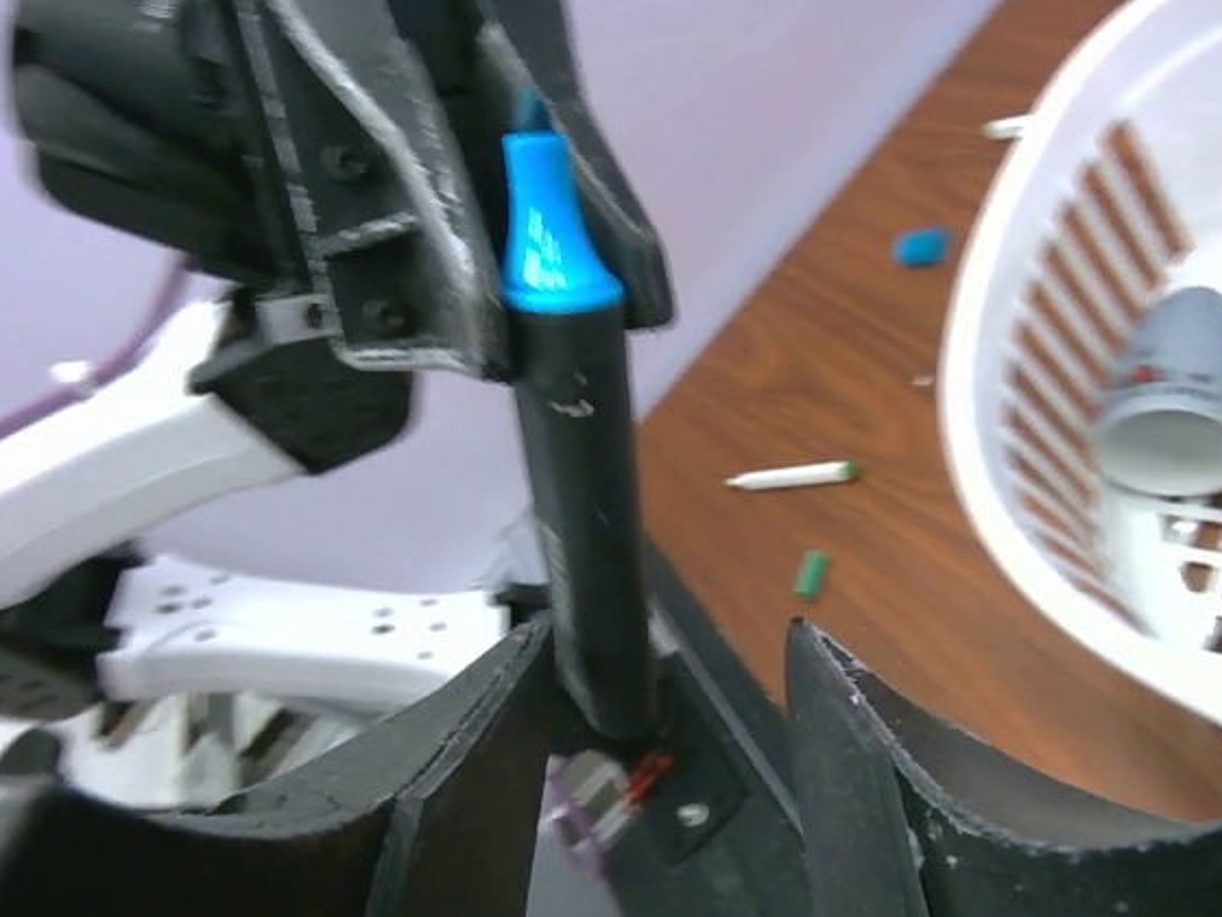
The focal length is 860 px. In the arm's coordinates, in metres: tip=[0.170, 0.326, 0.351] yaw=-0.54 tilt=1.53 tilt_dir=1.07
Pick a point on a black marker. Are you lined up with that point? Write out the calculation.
Black marker: at (581, 511)
Where the gripper would land, going straight down: (665, 638)
Gap right in the image ≈ 0.010 m, after correcting for the viewing angle (in raw pixels, the point is left of the landing spot)
Gap up in the image ≈ 0.004 m
Image right, in the arm's axes = (cos(yaw), sin(yaw)) = (cos(-0.54), sin(-0.54)) = (0.858, -0.514)
Image up, in the arm's axes = (-sin(yaw), cos(yaw)) = (0.514, 0.858)
Move = gap right · image right + gap up · image up = 0.010 · (0.858, -0.514) + 0.004 · (0.514, 0.858) = (0.011, -0.002) m
Target = tip + move = (0.170, 0.326) + (0.011, -0.002) = (0.181, 0.324) m
Distance to move = √(0.011² + (-0.002)²) = 0.011 m
Lined up (within 0.02 m)? 0.011 < 0.02, so yes
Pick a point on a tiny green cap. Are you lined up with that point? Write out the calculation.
Tiny green cap: at (808, 575)
Where the gripper would land, going straight down: (665, 638)
Gap right in the image ≈ -0.148 m, after correcting for the viewing angle (in raw pixels, the point is right of the landing spot)
Gap up in the image ≈ 0.239 m
Image right, in the arm's axes = (cos(yaw), sin(yaw)) = (cos(-0.54), sin(-0.54)) = (0.858, -0.514)
Image up, in the arm's axes = (-sin(yaw), cos(yaw)) = (0.514, 0.858)
Move = gap right · image right + gap up · image up = -0.148 · (0.858, -0.514) + 0.239 · (0.514, 0.858) = (-0.004, 0.281) m
Target = tip + move = (0.170, 0.326) + (-0.004, 0.281) = (0.166, 0.607) m
Distance to move = √((-0.004)² + 0.281²) = 0.281 m
Lined up (within 0.02 m)? 0.281 ≥ 0.02, so no
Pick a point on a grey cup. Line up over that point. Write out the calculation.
Grey cup: at (1179, 413)
Where the gripper would land, going straight down: (665, 638)
Gap right in the image ≈ 0.082 m
Gap up in the image ≈ 0.195 m
Image right, in the arm's axes = (cos(yaw), sin(yaw)) = (cos(-0.54), sin(-0.54)) = (0.858, -0.514)
Image up, in the arm's axes = (-sin(yaw), cos(yaw)) = (0.514, 0.858)
Move = gap right · image right + gap up · image up = 0.082 · (0.858, -0.514) + 0.195 · (0.514, 0.858) = (0.171, 0.125) m
Target = tip + move = (0.170, 0.326) + (0.171, 0.125) = (0.341, 0.451) m
Distance to move = √(0.171² + 0.125²) = 0.212 m
Lined up before the move (within 0.02 m)? 0.212 ≥ 0.02, so no
